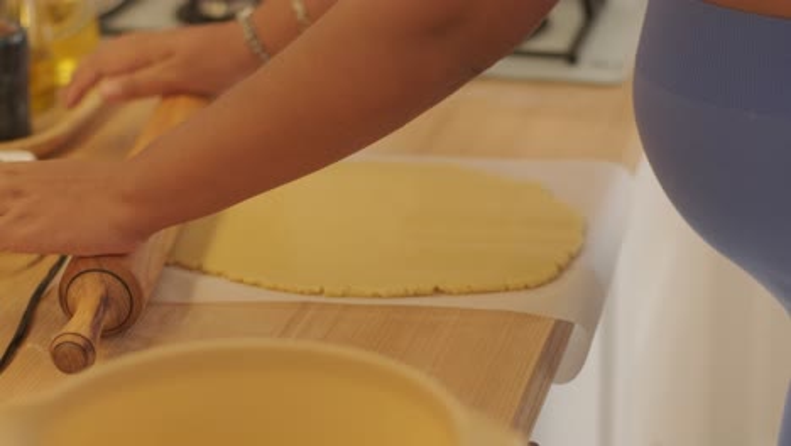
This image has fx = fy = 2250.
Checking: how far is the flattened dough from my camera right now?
188 cm.
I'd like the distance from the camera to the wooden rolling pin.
174 cm.
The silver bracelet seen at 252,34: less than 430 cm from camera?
Yep.
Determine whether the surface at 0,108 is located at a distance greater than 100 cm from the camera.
Yep.
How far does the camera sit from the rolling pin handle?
166 cm.
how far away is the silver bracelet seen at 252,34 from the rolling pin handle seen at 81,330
50 cm.
